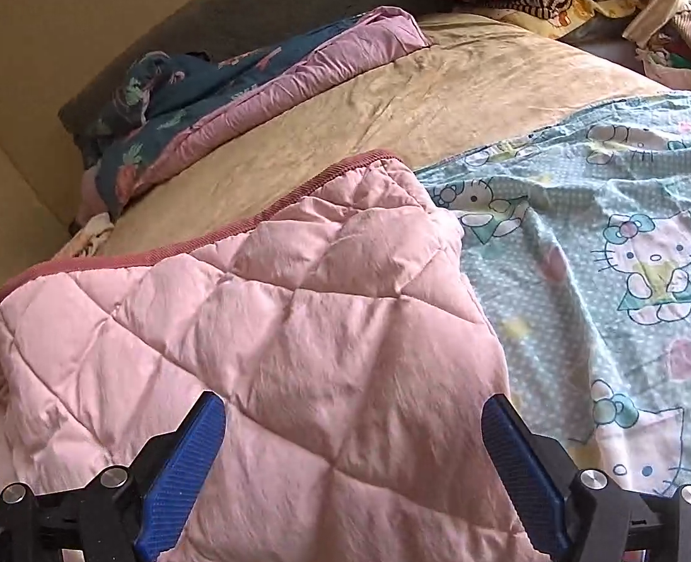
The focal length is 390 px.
Question: Ranking the point at (604, 365) and the point at (589, 60) by distance from the camera, which comes out farther?
Answer: point at (589, 60)

Question: farther from camera: the point at (72, 29) or the point at (650, 122)?
Answer: point at (72, 29)

Question: How far does the camera sit from the point at (405, 17), in cm? Digits only.
Answer: 93.5

Question: quick q: the point at (104, 45) under 100 cm from the cam? (Y/N)
Answer: N

Question: Quick one: depth of the point at (368, 77), in cm? Digits only.
Answer: 88.1

